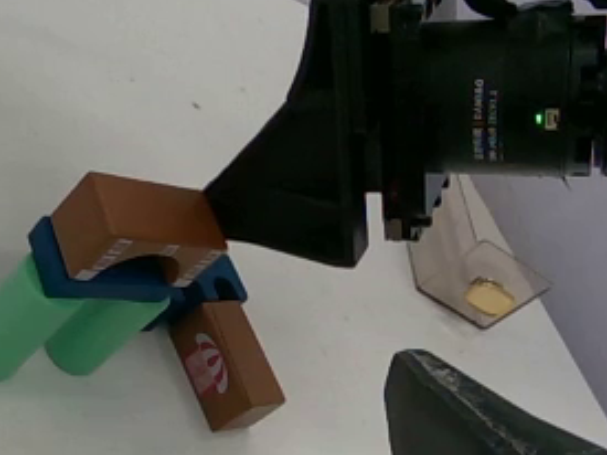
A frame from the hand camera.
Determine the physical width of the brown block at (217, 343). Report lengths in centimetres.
3.9 centimetres
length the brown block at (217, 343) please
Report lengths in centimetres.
6.4 centimetres
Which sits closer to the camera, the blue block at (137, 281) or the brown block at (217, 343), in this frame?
the blue block
